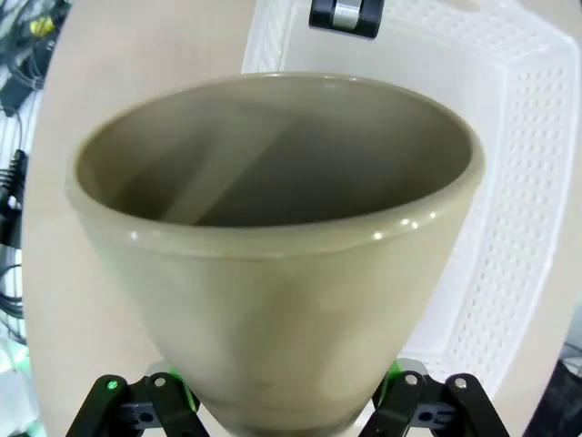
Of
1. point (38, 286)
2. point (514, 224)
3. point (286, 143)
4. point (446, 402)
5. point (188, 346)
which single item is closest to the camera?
point (188, 346)

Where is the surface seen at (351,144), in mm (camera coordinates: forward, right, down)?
(110, 21, -30)

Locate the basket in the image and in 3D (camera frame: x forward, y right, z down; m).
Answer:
(527, 182), at (0.196, 0.172, -0.035)

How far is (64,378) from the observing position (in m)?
0.262

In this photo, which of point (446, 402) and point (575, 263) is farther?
point (575, 263)

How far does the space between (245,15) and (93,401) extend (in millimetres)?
276

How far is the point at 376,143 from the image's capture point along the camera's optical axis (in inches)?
4.11

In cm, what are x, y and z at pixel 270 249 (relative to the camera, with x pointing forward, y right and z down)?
(5.2, -0.3, 0.3)

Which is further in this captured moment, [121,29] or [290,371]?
[121,29]

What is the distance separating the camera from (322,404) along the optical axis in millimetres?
78

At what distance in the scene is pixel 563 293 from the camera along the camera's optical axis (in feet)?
0.865

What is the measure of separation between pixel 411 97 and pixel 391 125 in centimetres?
1.2

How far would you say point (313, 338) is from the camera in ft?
0.197

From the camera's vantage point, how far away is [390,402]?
86 mm

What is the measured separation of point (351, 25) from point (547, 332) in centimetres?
35.4

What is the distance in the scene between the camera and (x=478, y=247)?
0.255m

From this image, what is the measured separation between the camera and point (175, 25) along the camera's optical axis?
0.229 metres

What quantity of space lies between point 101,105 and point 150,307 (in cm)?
25.0
